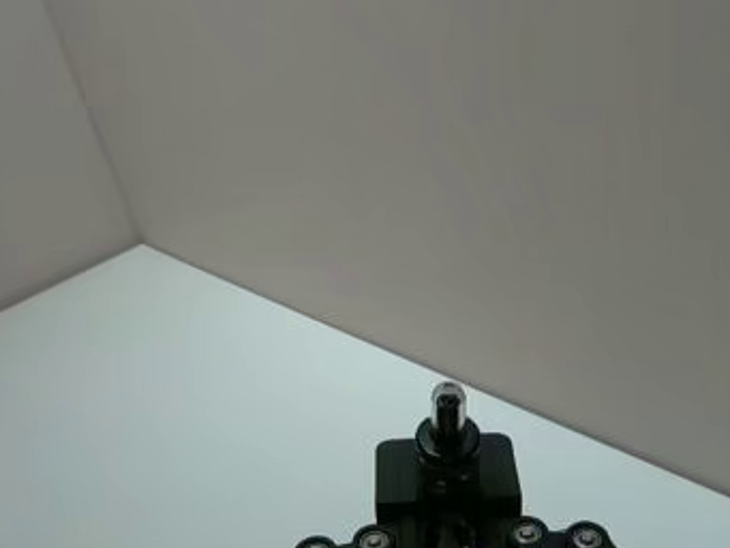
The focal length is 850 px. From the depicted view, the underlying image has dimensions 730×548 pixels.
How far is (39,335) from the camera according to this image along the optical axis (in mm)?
810

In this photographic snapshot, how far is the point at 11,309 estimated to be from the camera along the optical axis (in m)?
0.887

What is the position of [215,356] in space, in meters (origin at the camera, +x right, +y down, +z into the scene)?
(-0.120, 0.066, 0.699)

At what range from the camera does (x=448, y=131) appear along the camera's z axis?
0.487 metres

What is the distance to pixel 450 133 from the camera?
1.596 feet

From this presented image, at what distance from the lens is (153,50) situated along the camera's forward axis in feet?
2.368

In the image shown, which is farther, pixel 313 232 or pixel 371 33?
pixel 313 232

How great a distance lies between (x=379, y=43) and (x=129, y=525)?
0.338 meters

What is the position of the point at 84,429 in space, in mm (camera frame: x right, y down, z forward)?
(-209, 116, 657)

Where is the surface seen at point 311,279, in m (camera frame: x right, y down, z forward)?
(-0.043, 0.004, 0.705)

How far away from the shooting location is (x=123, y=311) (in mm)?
811

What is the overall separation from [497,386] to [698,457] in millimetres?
152

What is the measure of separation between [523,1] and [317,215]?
290 mm

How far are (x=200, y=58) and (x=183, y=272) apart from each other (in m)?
0.253

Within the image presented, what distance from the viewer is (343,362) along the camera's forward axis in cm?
64.4

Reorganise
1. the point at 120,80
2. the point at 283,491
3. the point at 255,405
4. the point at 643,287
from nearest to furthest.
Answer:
the point at 643,287 < the point at 283,491 < the point at 255,405 < the point at 120,80

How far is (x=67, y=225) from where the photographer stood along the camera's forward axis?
907mm

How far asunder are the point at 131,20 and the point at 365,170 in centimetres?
29.4

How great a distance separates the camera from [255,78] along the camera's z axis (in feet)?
2.026

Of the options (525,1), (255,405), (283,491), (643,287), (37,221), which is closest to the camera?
(525,1)

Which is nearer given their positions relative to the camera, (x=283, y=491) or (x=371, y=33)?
(x=371, y=33)

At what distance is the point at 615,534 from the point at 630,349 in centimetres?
9.7

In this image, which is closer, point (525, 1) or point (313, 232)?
point (525, 1)
